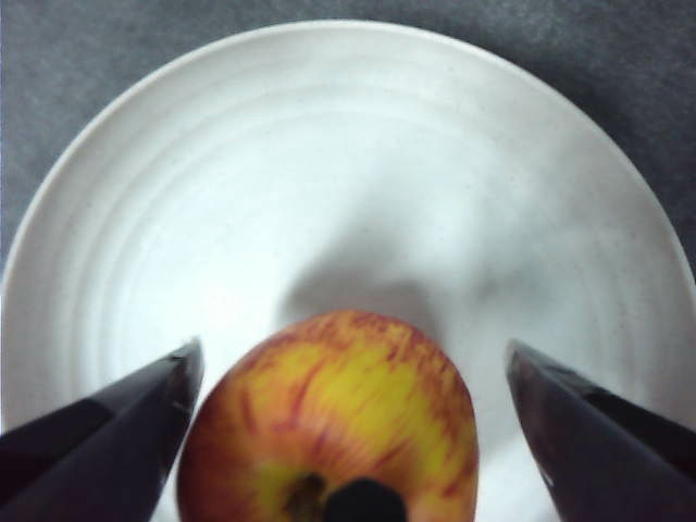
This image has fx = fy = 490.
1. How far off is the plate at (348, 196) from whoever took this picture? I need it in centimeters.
15.9 cm
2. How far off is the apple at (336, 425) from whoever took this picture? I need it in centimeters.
9.2 cm
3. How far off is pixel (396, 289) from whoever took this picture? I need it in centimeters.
16.1 cm
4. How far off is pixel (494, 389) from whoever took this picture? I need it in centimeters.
15.7 cm
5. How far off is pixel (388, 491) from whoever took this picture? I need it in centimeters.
8.0 cm
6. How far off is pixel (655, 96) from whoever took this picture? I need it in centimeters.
14.9 cm
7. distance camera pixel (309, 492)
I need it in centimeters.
9.4 cm
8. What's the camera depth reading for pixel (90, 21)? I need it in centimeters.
16.9 cm
